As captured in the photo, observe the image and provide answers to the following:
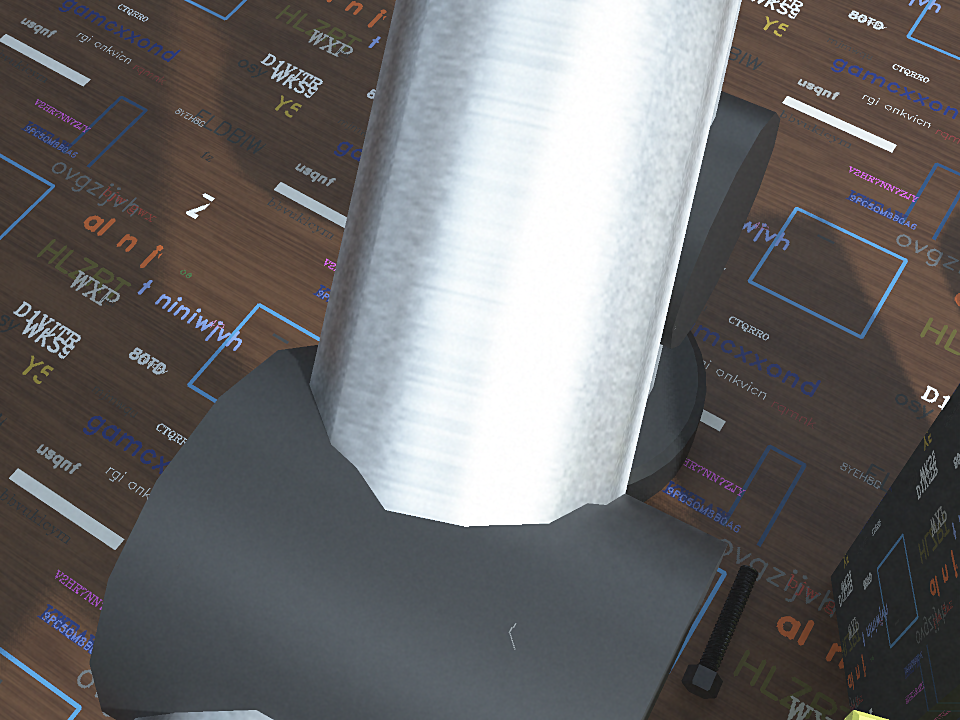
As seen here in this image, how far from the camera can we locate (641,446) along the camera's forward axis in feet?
1.637

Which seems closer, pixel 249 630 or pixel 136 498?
pixel 249 630

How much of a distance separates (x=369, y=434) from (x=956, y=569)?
0.762 feet

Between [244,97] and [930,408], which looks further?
[244,97]

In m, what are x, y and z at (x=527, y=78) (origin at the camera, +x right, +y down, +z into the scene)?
(0.008, -0.046, 0.204)

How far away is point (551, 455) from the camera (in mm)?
208

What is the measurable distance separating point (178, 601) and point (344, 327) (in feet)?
0.176

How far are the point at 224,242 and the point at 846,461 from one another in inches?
11.88

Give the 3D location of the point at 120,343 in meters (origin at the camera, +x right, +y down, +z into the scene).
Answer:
(-0.163, -0.007, 0.566)

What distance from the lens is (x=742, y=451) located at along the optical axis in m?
0.536

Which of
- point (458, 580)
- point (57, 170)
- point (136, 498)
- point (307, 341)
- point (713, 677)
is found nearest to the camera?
point (458, 580)

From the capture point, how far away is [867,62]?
2.129ft

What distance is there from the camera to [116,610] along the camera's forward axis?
21.0 cm

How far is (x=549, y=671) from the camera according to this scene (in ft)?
0.631

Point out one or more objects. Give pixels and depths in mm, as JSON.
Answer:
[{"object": "bolt", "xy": [708, 665], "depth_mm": 480}]

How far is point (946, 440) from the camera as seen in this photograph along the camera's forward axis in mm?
378

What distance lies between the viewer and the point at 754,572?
499 millimetres

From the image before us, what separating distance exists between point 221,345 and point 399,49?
36.4 centimetres
